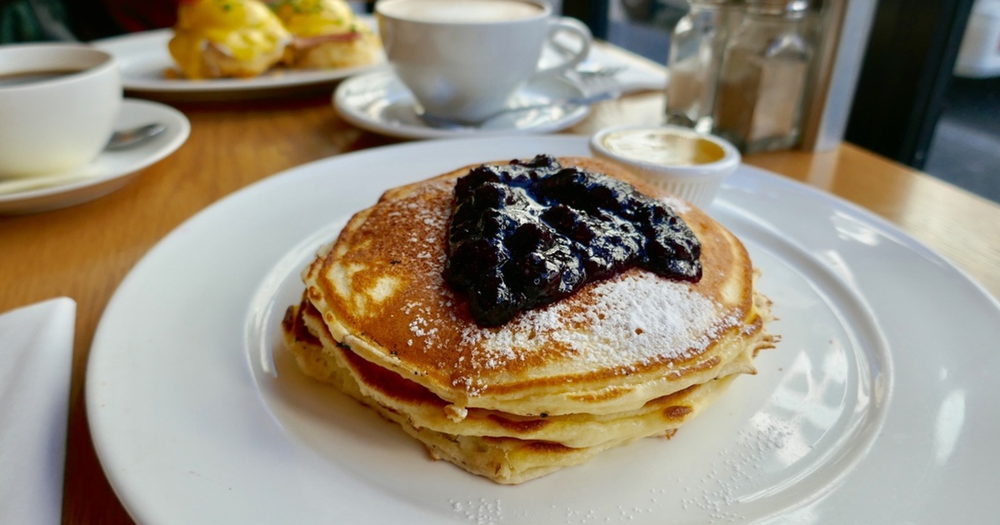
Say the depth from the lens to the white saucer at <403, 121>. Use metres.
0.465 m.
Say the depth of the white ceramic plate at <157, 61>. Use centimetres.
54.8 cm.
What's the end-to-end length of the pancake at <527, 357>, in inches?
6.1 in.
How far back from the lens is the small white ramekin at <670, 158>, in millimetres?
367 mm.
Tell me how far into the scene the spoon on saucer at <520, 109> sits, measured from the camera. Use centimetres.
47.8 cm.
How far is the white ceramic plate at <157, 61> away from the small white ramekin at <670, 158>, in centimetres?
37.6 cm.
